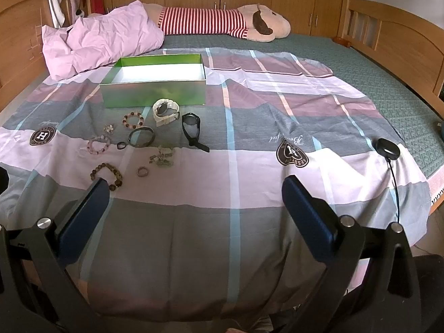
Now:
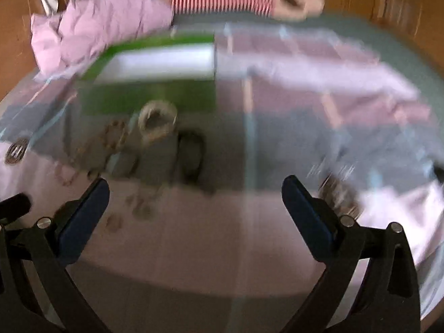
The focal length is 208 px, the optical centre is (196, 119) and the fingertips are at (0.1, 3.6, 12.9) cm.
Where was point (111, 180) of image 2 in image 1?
[136, 147]
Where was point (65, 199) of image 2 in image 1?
[100, 162]
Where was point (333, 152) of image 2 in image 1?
[287, 129]
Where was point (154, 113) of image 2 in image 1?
[163, 104]
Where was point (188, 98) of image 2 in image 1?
[185, 96]
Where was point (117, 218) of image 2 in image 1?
[144, 169]
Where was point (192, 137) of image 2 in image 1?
[191, 119]
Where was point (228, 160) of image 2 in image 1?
[216, 132]
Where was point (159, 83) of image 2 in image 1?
[165, 84]
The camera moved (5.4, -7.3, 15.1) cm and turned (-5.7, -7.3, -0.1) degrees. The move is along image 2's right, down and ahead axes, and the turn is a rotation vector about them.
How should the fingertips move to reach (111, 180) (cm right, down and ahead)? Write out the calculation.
In image 1: (136, 147)
Lens distortion: too large to triangulate
Depth ≈ 27.4 cm
Right of the camera ≈ -12.4 cm
Down from the camera ≈ 8.9 cm
From the fingertips = (right, down, depth) − fingertips = (-12.4, 8.9, 27.4) − (0.1, 3.6, 12.9) = (-12.5, 5.3, 14.5) cm
Between the fingers? no
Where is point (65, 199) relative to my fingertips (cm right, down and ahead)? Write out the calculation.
In image 1: (100, 162)
Lens distortion: too large to triangulate
Depth ≈ 24.7 cm
Right of the camera ≈ -19.6 cm
Down from the camera ≈ 12.0 cm
From the fingertips = (right, down, depth) − fingertips = (-19.6, 12.0, 24.7) − (0.1, 3.6, 12.9) = (-19.7, 8.4, 11.8) cm
Between the fingers? no
